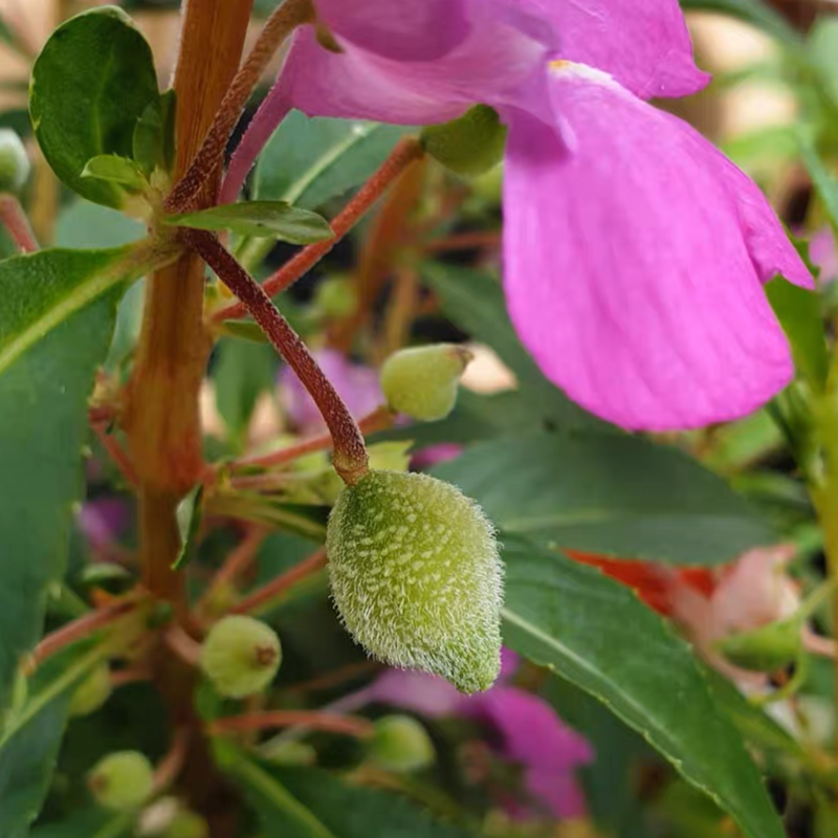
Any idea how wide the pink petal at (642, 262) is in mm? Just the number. 22
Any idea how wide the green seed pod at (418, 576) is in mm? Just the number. 11
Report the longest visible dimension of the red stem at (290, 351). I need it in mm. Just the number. 18
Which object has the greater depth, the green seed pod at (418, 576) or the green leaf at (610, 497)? green leaf
